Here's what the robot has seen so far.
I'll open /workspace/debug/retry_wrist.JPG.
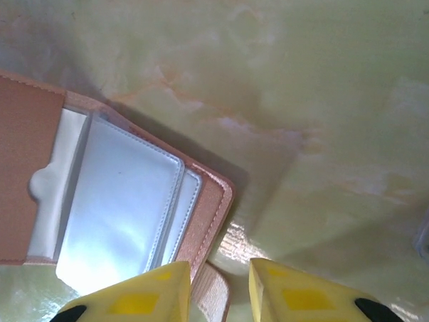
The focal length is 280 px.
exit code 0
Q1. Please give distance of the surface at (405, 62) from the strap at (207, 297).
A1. About 119 millimetres.

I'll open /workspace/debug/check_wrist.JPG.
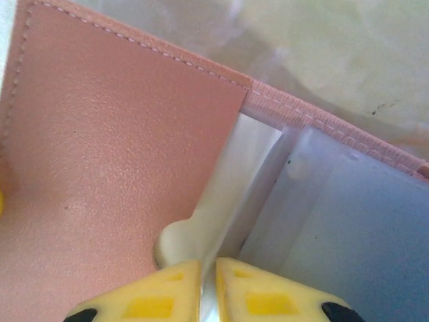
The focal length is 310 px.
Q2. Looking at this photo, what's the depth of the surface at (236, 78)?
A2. About 77 millimetres.

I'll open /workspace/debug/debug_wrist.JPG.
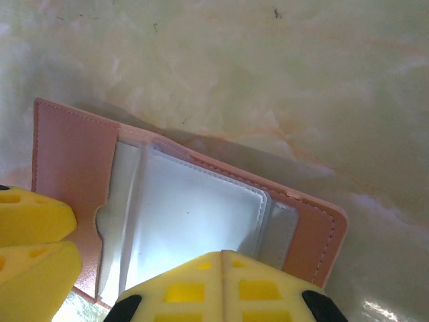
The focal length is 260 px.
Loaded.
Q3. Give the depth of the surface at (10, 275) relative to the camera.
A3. About 82 millimetres.

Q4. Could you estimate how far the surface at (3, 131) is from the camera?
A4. About 184 millimetres.

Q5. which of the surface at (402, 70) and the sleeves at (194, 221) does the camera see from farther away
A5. The sleeves at (194, 221).

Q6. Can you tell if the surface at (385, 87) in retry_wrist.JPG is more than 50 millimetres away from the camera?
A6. Yes.

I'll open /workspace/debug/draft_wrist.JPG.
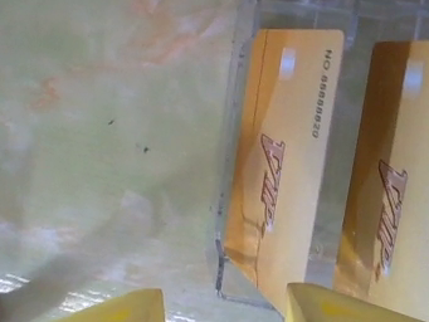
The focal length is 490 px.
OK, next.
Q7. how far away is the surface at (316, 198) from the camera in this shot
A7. About 136 millimetres.

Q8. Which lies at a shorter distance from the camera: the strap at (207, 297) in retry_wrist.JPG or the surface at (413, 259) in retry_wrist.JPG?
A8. The surface at (413, 259) in retry_wrist.JPG.

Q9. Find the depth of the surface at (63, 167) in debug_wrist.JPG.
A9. About 137 millimetres.

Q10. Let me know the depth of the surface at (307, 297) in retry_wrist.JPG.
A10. About 71 millimetres.

